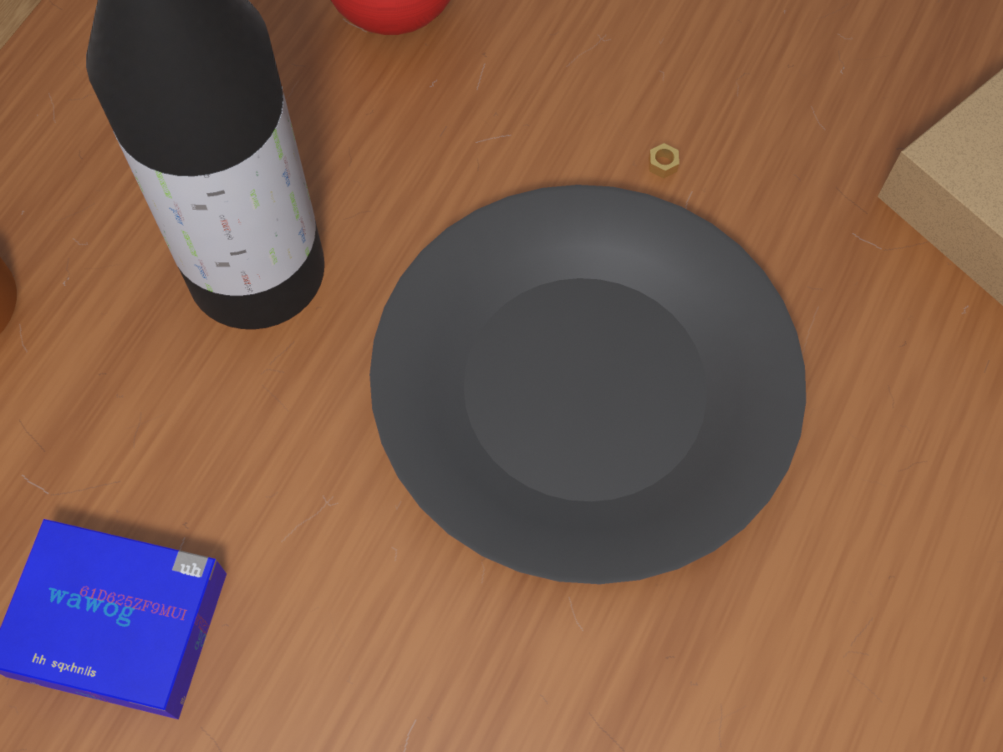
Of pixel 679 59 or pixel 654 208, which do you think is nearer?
pixel 654 208

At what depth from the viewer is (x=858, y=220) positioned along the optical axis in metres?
0.704

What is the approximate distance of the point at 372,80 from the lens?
29.17 inches

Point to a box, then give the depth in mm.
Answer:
[109,618], 581 mm

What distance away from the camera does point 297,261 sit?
25.15 inches

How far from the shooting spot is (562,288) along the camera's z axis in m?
0.681

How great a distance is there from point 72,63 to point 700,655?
0.497 m

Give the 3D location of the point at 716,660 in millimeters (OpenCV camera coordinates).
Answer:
(104, 138, 604)

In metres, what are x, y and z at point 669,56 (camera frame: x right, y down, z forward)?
(0.100, -0.192, 0.750)

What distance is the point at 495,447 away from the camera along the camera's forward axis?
64.3 centimetres

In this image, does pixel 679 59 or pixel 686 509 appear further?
pixel 679 59

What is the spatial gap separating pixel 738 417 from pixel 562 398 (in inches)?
3.58

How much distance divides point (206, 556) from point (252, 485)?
0.055m

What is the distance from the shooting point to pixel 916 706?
0.596m

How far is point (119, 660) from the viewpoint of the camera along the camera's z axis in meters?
0.573

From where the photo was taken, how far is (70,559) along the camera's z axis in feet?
1.944

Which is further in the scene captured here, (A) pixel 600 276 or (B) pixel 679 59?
(B) pixel 679 59

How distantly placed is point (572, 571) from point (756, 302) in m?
0.178
